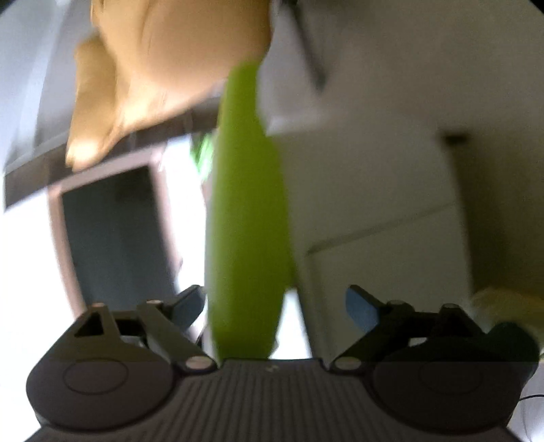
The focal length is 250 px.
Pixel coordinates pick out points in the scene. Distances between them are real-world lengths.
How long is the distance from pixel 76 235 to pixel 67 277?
14.25 inches

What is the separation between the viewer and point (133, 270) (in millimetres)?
1597

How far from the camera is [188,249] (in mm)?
1644

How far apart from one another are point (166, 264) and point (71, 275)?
2.946ft

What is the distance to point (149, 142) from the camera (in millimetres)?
1581

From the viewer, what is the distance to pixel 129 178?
153.1cm

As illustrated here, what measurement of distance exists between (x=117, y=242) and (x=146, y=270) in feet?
0.991

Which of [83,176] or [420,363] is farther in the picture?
[83,176]

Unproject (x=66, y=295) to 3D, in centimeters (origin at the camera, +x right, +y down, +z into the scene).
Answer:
(-164.2, 51.5, 145.6)

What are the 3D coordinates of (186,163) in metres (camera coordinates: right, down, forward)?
(-0.605, -0.468, 1.642)

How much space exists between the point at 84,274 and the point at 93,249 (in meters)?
0.233

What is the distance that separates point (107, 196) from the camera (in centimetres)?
152.7

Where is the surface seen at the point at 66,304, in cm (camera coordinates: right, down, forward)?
(-166.5, 59.4, 146.4)

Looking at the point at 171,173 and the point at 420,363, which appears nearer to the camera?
the point at 420,363

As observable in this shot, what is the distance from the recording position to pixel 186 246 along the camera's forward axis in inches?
64.12

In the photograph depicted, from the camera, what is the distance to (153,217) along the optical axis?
5.139ft

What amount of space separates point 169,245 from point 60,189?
1.063 m

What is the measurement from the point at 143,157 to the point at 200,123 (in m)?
0.467

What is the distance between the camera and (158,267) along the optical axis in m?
1.603

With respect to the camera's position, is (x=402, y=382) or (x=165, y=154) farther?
(x=165, y=154)

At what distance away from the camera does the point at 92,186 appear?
1.496 m
